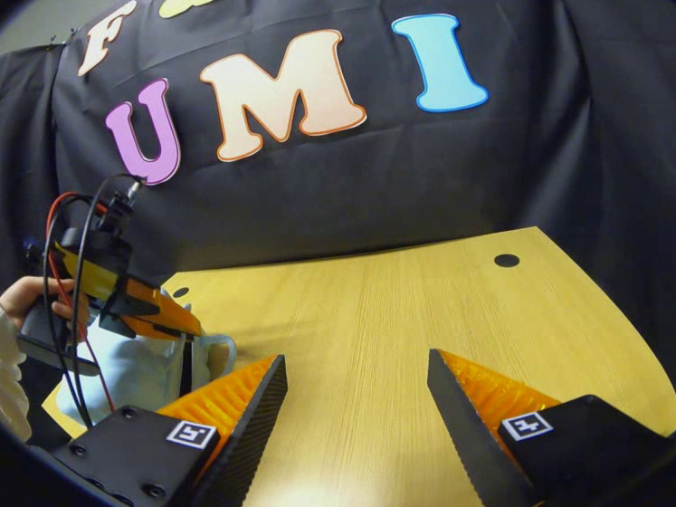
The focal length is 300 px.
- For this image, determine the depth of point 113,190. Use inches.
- 27.5 in.
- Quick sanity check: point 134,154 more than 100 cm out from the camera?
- No.
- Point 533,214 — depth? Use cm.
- 60.4 cm.
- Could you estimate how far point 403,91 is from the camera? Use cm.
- 52.3 cm.
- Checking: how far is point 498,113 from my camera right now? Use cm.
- 50.6 cm.
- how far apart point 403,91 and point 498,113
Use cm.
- 22.7 cm.
